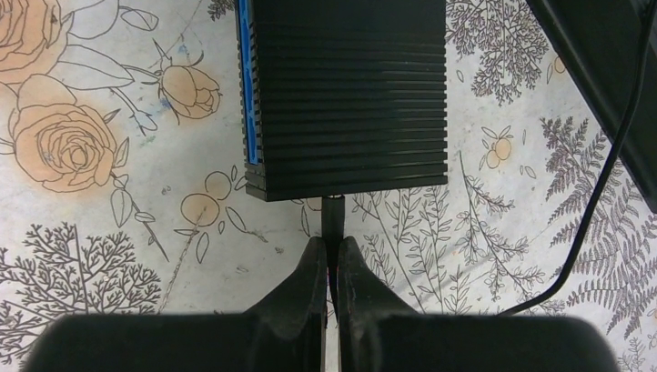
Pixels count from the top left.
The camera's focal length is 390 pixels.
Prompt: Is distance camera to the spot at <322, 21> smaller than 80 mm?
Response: no

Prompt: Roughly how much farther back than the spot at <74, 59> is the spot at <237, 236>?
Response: 23 mm

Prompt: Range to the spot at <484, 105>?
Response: 174 mm

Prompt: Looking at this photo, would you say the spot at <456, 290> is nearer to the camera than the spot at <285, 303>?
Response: no

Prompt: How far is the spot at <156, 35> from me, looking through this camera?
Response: 124 mm

